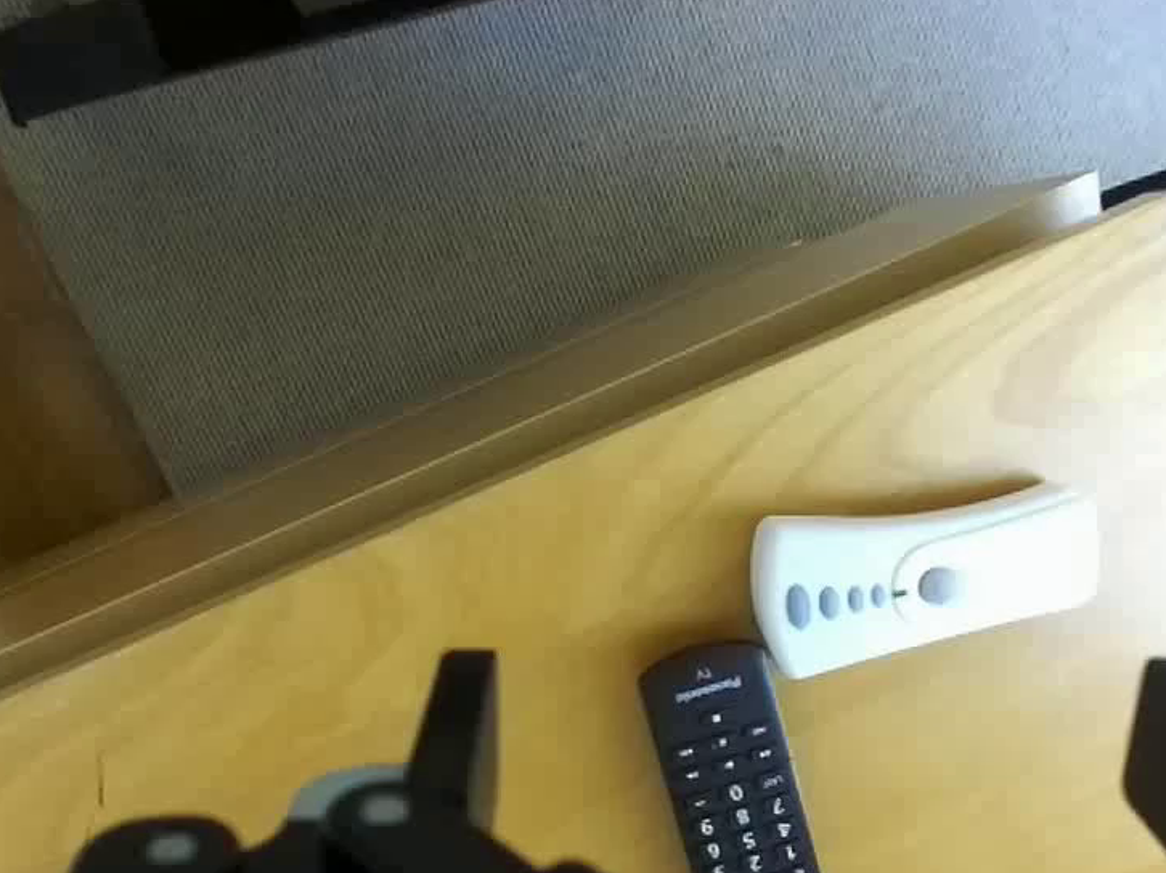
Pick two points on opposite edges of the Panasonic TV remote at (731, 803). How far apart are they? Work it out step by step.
Physical size ≈ 4.9 cm
Edges: (675, 817), (797, 788)
Apparent size = sqrt((797 - 675)^2 + (817 - 788)^2) = 125 px
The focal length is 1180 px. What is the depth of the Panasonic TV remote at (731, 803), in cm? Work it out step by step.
Distance from the camera = focal length * physical size / apparent size = 1180 * 4.9 / 125 = 46.3 cm
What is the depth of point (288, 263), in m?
1.170
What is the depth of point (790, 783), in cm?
46.2
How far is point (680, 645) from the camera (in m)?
0.469
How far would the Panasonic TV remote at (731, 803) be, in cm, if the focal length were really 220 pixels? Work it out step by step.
Distance from the camera = focal length * physical size / apparent size = 220 * 4.9 / 125 = 8.6 cm
